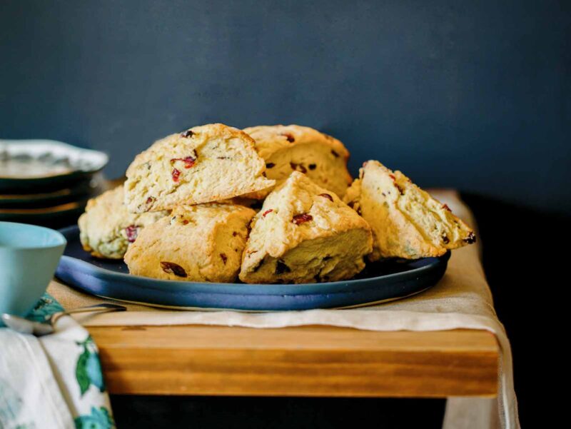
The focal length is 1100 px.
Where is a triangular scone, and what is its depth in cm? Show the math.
Pixel: (195, 169)
Opposite edges: (125, 185), (258, 155)
Size in the image = √((258 - 125)² + (185 - 155)²) = 136 px
True size ≈ 10.1 cm
Depth = focal length · true size / size in the image = 1100 · 10.1 / 136 = 81.7 cm
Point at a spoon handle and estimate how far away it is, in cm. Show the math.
Pixel: (88, 310)
Opposite edges: (51, 316), (125, 307)
Size in the image = √((125 - 51)² + (316 - 307)²) = 75 px
True size ≈ 5.0 cm
Depth = focal length · true size / size in the image = 1100 · 5.0 / 75 = 73.3 cm
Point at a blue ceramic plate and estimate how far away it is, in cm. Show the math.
Pixel: (244, 295)
Opposite edges: (56, 275), (435, 283)
Size in the image = √((435 - 56)² + (283 - 275)²) = 379 px
True size ≈ 26.2 cm
Depth = focal length · true size / size in the image = 1100 · 26.2 / 379 = 76.0 cm
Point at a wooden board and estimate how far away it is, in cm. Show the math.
Pixel: (297, 362)
Opposite edges: (103, 360), (497, 365)
Size in the image = √((497 - 103)² + (365 - 360)²) = 394 px
True size ≈ 24.4 cm
Depth = focal length · true size / size in the image = 1100 · 24.4 / 394 = 68.1 cm
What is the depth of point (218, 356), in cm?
67.6
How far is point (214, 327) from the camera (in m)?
0.71
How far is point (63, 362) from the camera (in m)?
0.67
